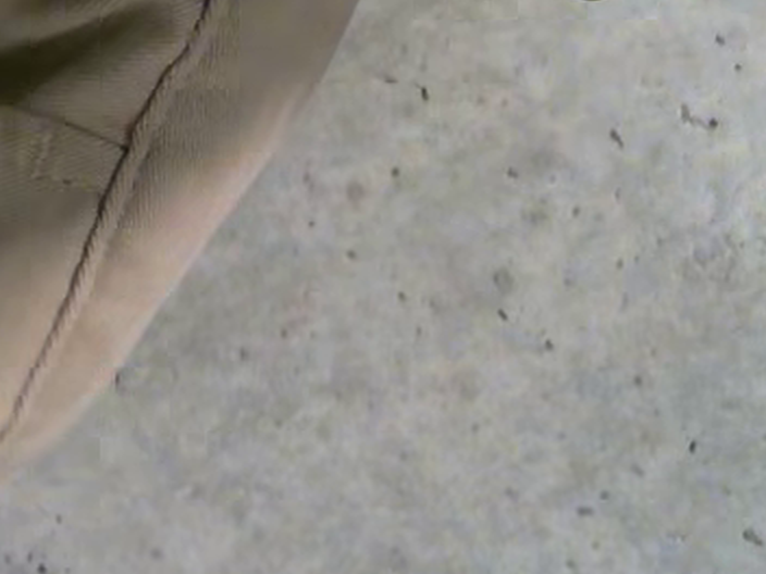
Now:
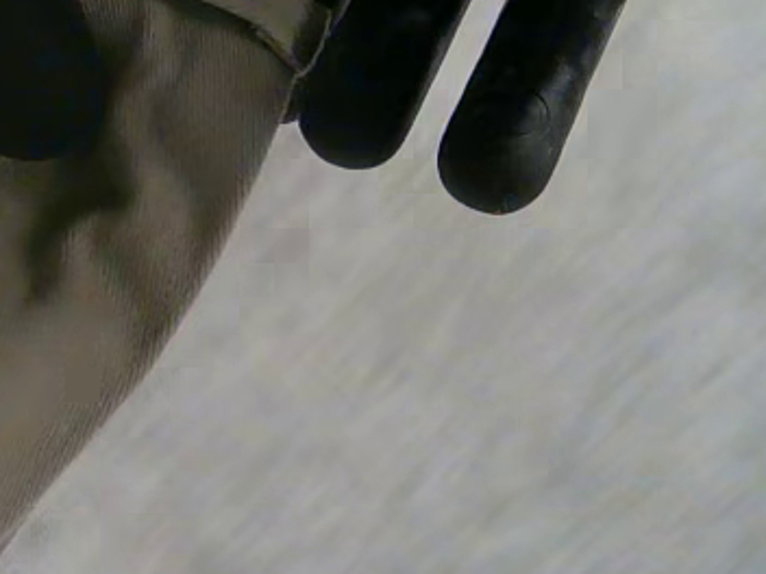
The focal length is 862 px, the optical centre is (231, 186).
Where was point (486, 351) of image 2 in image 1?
[712, 504]
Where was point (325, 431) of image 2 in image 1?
[473, 548]
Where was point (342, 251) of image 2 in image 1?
[556, 318]
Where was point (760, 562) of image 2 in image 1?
out of view
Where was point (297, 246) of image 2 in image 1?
[499, 294]
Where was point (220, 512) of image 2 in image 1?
out of view
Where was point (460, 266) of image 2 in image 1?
[703, 383]
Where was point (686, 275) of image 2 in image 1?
out of view
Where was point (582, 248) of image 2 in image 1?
out of view
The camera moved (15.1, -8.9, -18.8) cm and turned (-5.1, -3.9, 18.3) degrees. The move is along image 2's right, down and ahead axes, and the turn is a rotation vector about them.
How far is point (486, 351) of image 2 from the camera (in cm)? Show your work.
In image 1: (712, 504)
Lens distortion: small
Without the rotation = (712, 504) rotated by (5.1, 3.9, -18.3) degrees = (847, 254)
Disparity in x = 847 - 486 = 361 px
Pixels from centre = 847 - 231 = 616 px
Depth = (focal length · move right - pixels from centre · move ahead) / disparity = (862 · 15.1 - 616 · (-18.8)) / 361 = (13016.2 - (-11580.8)) / 361 = 24597 / 361 = 68.1 cm
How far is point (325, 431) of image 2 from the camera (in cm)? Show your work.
In image 1: (473, 548)
Lens distortion: small
Without the rotation = (473, 548) rotated by (5.1, 3.9, -18.3) degrees = (619, 368)
Disparity in x = 619 - 325 = 294 px
Pixels from centre = 619 - 231 = 388 px
Depth = (focal length · move right - pixels from centre · move ahead) / disparity = (862 · 15.1 - 388 · (-18.8)) / 294 = (13016.2 - (-7294.4)) / 294 = 20310.6 / 294 = 69.1 cm
